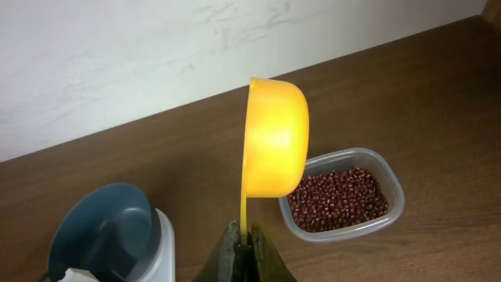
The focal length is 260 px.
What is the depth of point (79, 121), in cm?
64.0
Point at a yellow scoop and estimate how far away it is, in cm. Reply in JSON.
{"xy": [277, 122], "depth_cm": 9.5}
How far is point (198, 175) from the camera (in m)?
0.518
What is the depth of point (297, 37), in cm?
55.2
